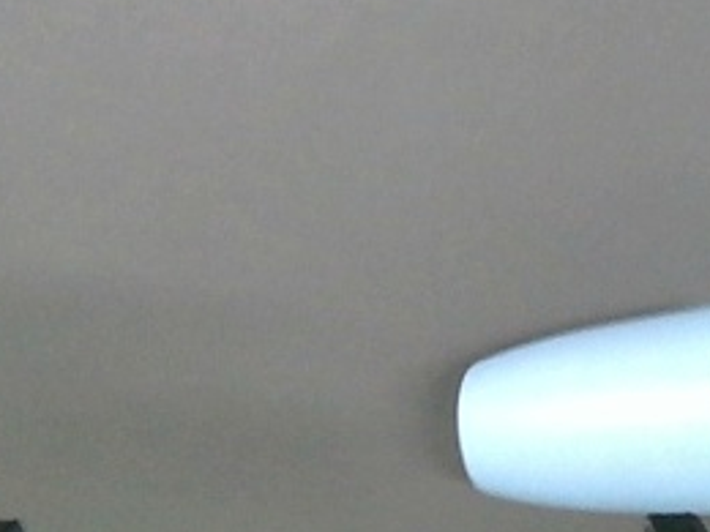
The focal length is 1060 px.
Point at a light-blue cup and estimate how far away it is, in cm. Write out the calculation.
Position in the image: (626, 413)
Edge pixels: (610, 323), (610, 511)
Apparent span = 511 − 323 = 188 px
Actual span ≈ 7.2 cm
Distance from the camera = focal length × actual span / apparent span = 1060 × 7.2 / 188 = 40.6 cm
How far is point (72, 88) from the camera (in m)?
0.500
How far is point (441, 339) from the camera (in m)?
0.470
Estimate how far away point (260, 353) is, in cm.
49.3
